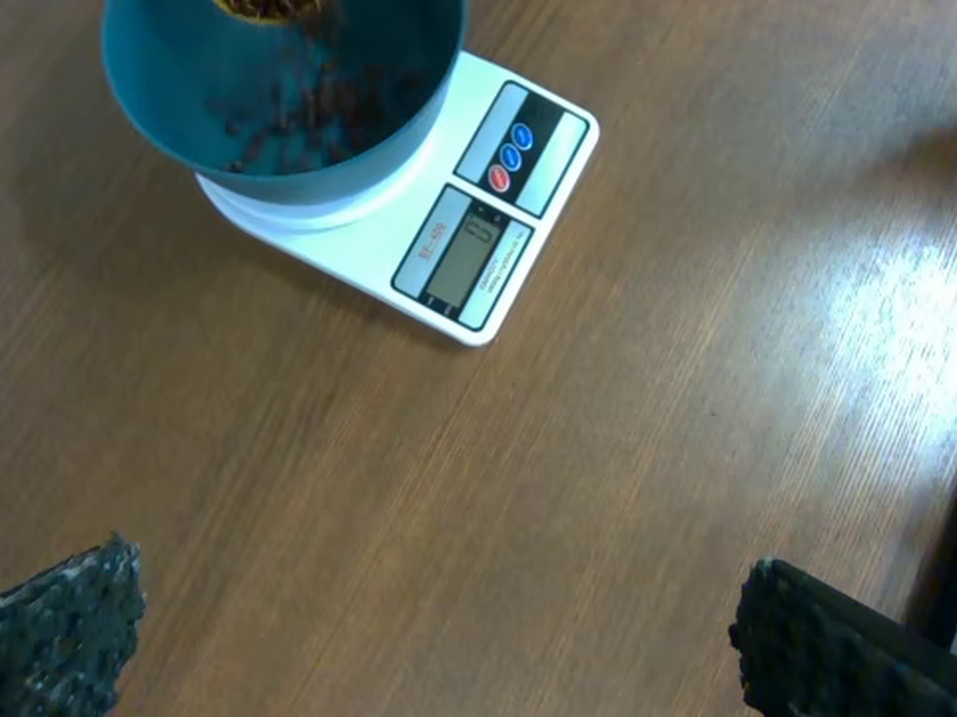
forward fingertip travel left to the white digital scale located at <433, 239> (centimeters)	27.6
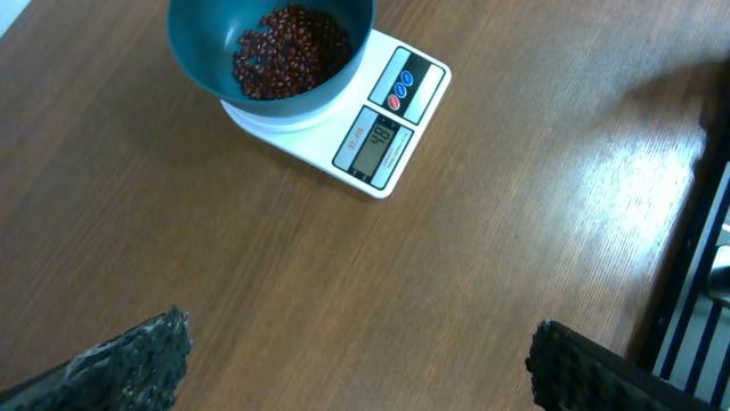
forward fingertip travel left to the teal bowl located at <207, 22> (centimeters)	30.0
